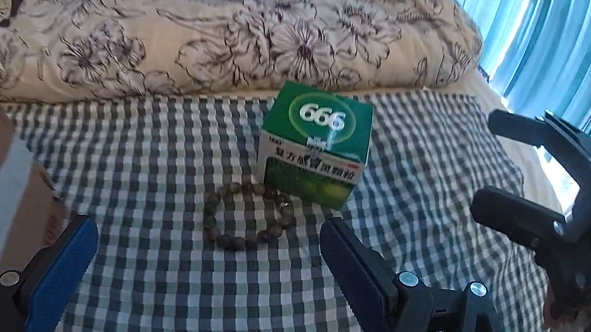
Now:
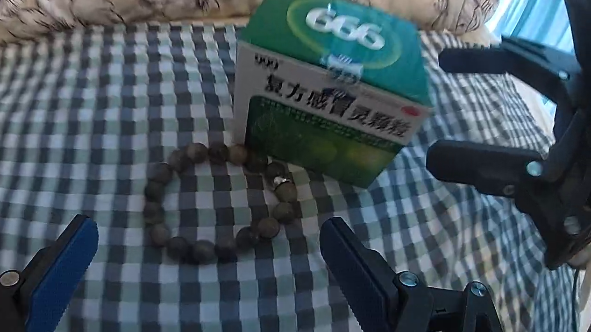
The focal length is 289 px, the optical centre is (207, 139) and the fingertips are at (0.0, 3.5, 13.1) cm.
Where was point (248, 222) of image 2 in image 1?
[264, 228]
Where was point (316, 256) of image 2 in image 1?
[304, 249]
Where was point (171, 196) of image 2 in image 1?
[219, 213]
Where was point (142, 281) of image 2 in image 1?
[203, 260]
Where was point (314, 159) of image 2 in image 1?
[305, 192]
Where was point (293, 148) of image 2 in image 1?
[292, 185]
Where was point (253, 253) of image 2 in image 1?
[267, 246]
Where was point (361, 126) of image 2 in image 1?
[328, 174]
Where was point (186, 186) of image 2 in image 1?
[228, 207]
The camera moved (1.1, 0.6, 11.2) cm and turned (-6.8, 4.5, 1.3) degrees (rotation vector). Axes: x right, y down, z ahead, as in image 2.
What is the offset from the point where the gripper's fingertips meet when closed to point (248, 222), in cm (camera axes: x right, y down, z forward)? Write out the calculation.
Match in image 1: (264, 228)
Lens distortion: too large to triangulate
Depth by eye ≈ 14.6 cm
Right of the camera ≈ 2.1 cm
Down from the camera ≈ 4.4 cm
Offset = (right, down, depth) − fingertips = (2.1, 4.4, 14.6) − (0.0, 3.5, 13.1) = (2.1, 0.9, 1.5) cm
Would closing now pinch that exact spot? maybe
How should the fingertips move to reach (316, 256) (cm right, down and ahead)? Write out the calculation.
Match in image 1: (304, 249)
Lens distortion: too large to triangulate
Depth by eye ≈ 13.3 cm
Right of the camera ≈ 5.6 cm
Down from the camera ≈ 6.1 cm
Offset = (right, down, depth) − fingertips = (5.6, 6.1, 13.3) − (0.0, 3.5, 13.1) = (5.6, 2.6, 0.2) cm
Would closing now pinch that exact spot? no
